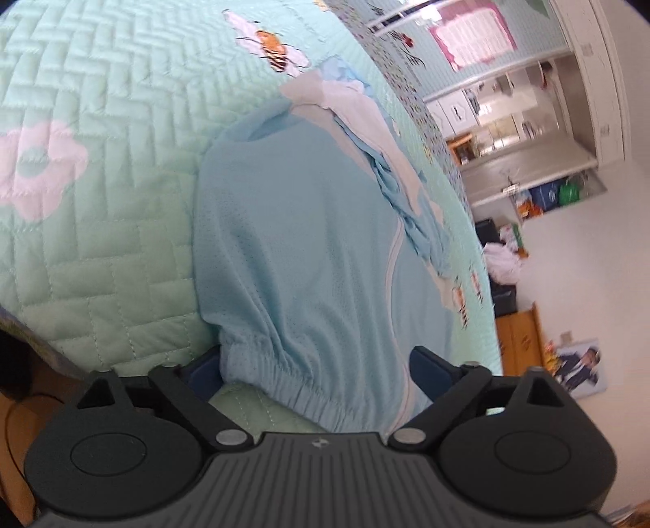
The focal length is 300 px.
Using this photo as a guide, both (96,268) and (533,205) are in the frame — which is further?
(533,205)

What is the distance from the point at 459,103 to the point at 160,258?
2680 millimetres

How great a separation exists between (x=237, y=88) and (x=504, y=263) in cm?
224.4

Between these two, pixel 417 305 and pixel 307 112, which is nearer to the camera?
pixel 307 112

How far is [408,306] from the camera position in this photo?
32.1cm

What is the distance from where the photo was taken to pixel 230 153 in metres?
0.173

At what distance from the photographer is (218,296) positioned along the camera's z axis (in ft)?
0.461

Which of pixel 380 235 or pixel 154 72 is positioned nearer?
pixel 154 72

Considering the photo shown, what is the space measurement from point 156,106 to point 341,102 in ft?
0.934

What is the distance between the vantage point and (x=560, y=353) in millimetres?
1545

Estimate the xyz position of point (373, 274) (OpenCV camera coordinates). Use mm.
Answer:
(48, -1, 269)

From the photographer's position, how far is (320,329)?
18.5cm

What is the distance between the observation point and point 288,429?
0.156 meters

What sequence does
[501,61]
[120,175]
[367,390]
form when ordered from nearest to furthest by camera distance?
[120,175], [367,390], [501,61]

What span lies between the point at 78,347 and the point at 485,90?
3.198 m

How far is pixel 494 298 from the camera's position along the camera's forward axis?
152.6 cm

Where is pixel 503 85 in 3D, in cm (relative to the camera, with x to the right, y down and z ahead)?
(170.0, -176.3, 200.5)

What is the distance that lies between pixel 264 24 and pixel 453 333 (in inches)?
21.49

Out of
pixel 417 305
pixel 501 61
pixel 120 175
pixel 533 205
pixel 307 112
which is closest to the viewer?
pixel 120 175

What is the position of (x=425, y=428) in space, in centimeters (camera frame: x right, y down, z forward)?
(2.5, 3.6, 6.2)

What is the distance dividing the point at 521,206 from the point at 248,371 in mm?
3225

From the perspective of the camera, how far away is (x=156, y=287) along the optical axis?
0.118 m

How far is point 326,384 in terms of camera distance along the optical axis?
0.180 metres
